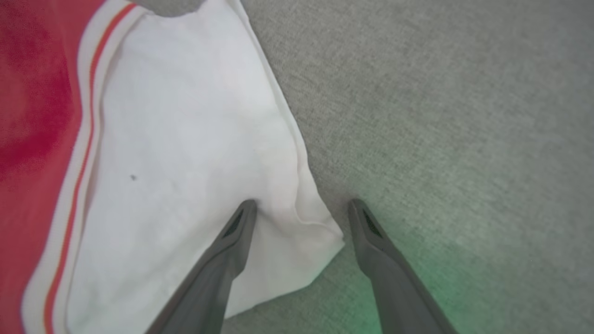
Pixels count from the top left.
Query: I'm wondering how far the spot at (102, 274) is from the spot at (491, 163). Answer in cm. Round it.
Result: 18 cm.
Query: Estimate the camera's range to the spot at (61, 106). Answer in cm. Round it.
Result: 11 cm.
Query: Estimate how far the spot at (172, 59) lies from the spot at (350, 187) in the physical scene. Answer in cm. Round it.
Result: 10 cm.
